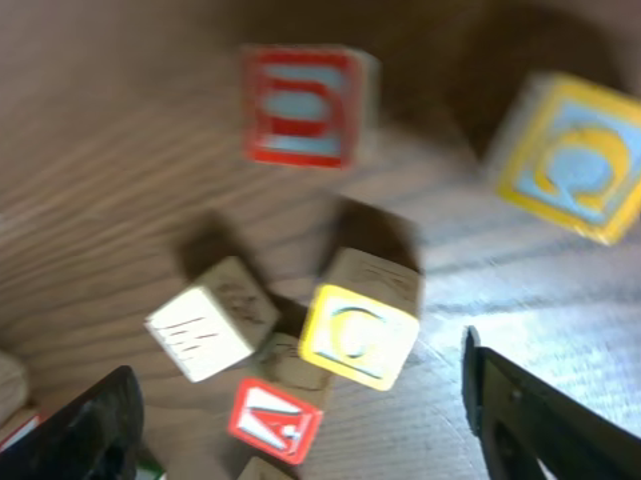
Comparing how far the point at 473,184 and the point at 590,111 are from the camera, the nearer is the point at 590,111.
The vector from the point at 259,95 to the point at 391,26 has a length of 4.7 centimeters.
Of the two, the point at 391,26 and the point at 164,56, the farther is the point at 164,56.
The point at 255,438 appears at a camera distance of 15.8 centimeters.
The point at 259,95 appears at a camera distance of 11.5 centimeters.
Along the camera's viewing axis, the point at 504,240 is 14.2 centimeters out.
